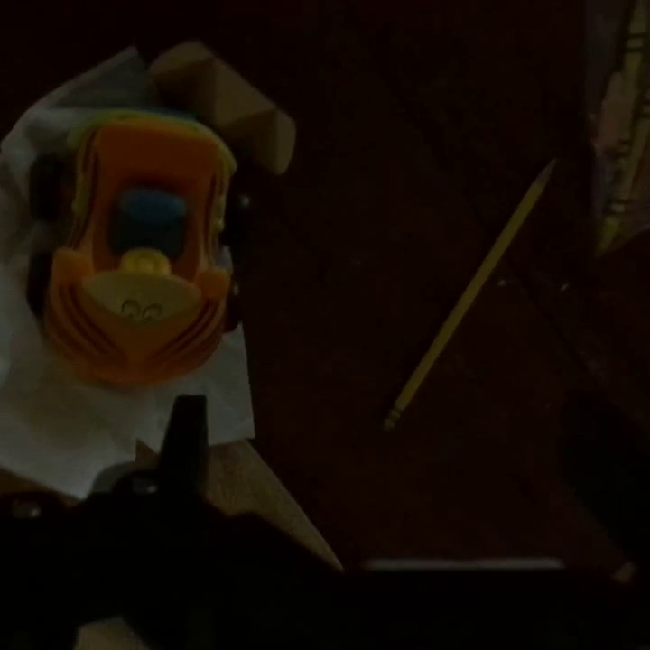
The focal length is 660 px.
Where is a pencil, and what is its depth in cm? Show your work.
Pixel: (531, 199)
Endpoints: (384, 429), (555, 160)
Size in pixels = sqrt((555 - 384)**2 + (429 - 160)**2) = 319 px
Real size ~ 17.1 cm
Depth = focal length * real size / size in pixels = 660 * 17.1 / 319 = 35.4 cm
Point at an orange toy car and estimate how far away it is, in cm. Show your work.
Pixel: (129, 290)
Endpoints: (126, 385), (134, 111)
Size in pixels = sqrt((134 - 126)**2 + (385 - 111)**2) = 274 px
Real size ~ 11.1 cm
Depth = focal length * real size / size in pixels = 660 * 11.1 / 274 = 26.7 cm
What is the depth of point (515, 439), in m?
0.400
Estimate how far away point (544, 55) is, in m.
0.333
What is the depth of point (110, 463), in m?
0.332
